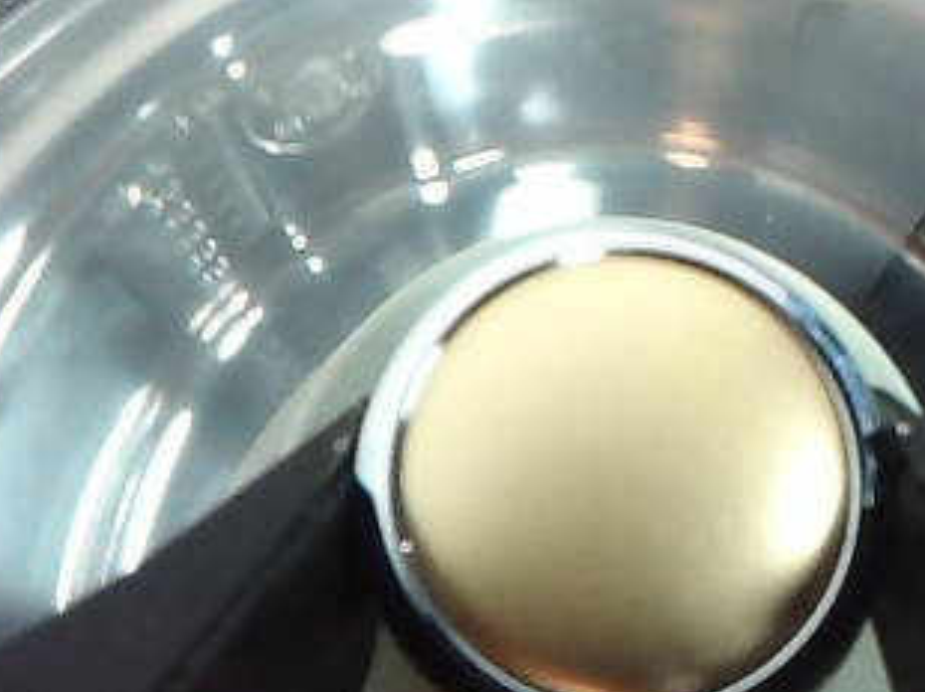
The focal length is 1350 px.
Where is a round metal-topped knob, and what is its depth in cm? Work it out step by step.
Location: (622, 460)
Edges: (395, 483), (854, 483)
Size in the image = 854 - 395 = 459 px
Actual size ≈ 3.6 cm
Distance from the camera = focal length * actual size / size in the image = 1350 * 3.6 / 459 = 10.6 cm
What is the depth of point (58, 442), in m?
0.207
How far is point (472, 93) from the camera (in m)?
0.228
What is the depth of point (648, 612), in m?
0.100
